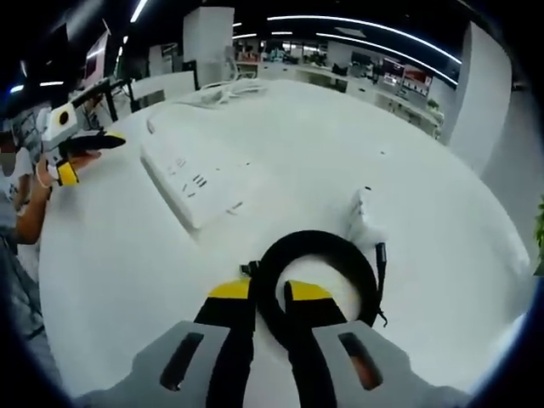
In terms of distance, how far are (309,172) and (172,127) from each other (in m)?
0.313

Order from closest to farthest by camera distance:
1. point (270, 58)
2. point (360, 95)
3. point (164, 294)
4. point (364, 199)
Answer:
1. point (164, 294)
2. point (364, 199)
3. point (360, 95)
4. point (270, 58)

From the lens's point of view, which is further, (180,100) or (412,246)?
(180,100)

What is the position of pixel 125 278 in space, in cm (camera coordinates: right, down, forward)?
(-13.6, 7.0, 11.6)

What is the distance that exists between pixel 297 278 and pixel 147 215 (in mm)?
167

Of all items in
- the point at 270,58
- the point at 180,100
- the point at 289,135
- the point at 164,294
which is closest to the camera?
the point at 164,294

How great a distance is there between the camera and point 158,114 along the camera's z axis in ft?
1.336

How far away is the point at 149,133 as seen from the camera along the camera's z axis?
314mm

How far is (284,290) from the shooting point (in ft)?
0.376

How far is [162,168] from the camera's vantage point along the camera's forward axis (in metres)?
0.190

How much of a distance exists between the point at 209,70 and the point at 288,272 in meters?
4.277

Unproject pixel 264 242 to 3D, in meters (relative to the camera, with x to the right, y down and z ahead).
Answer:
(-0.005, 0.034, 0.154)

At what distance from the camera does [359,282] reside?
0.124 metres

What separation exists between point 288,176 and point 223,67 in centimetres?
387.5

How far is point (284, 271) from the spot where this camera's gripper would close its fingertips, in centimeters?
0.6

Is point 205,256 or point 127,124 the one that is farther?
point 127,124

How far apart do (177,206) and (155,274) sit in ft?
0.251

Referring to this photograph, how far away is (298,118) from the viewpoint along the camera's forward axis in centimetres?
37.3

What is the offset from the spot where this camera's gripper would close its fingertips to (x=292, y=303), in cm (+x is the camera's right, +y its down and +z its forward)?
(0.0, -0.3, -4.5)

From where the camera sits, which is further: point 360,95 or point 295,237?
point 360,95

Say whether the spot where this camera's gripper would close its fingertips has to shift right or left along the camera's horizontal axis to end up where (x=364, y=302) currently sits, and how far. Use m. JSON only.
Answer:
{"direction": "right", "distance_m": 0.063}

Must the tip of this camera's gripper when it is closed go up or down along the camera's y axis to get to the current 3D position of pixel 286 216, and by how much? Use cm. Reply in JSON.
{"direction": "up", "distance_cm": 4.3}

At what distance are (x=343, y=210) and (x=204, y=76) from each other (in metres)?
4.214

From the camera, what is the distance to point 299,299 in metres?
0.086

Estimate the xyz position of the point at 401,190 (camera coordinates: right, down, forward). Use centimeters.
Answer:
(20.1, -1.9, 22.3)

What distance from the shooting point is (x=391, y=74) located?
2538 mm

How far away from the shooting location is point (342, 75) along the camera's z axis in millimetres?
2185
